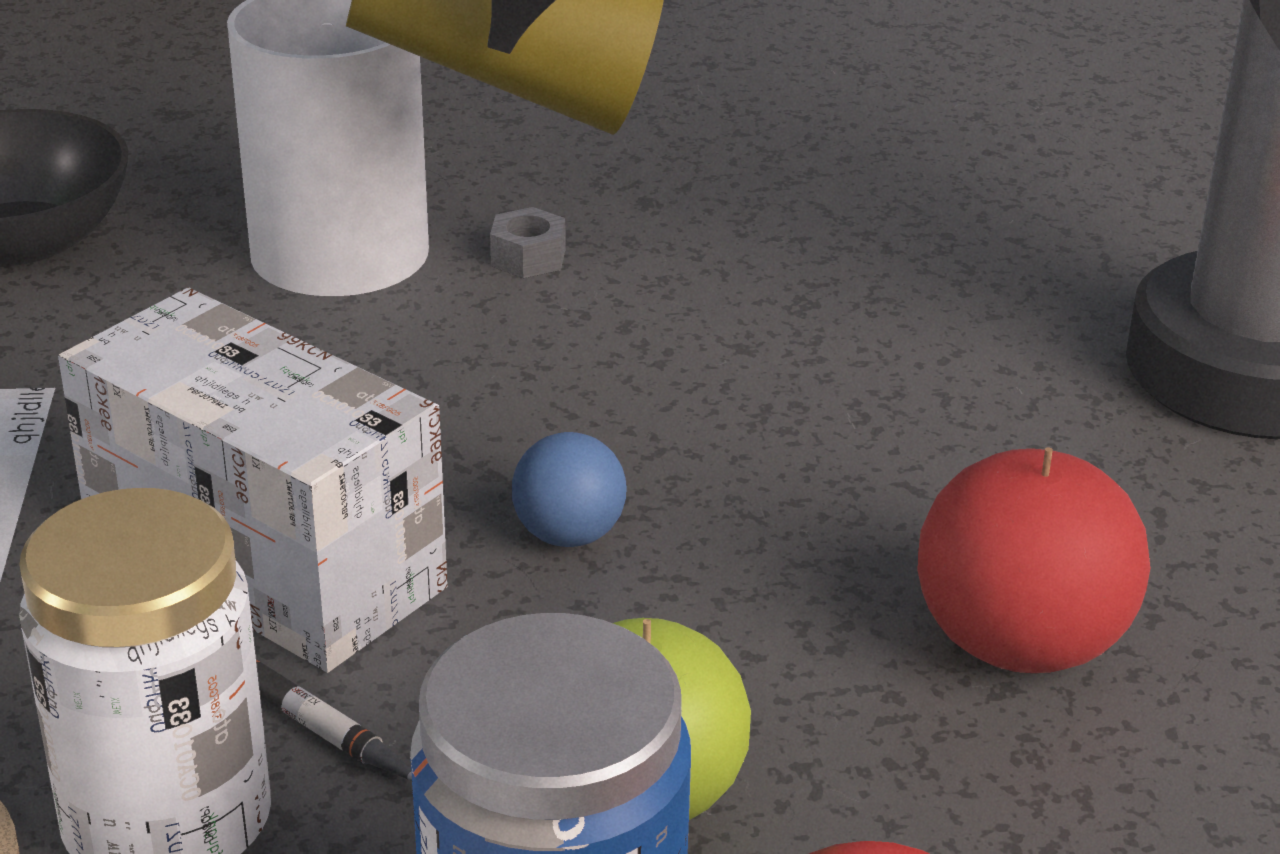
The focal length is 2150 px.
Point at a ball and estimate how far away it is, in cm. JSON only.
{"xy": [568, 489], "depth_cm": 77.9}
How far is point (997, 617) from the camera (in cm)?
71.3
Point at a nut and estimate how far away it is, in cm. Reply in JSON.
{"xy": [527, 242], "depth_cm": 96.5}
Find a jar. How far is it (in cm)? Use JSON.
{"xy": [145, 676], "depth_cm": 60.9}
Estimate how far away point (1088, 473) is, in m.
0.728
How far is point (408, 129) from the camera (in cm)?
93.6
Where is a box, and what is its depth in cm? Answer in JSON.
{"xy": [271, 464], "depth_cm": 70.9}
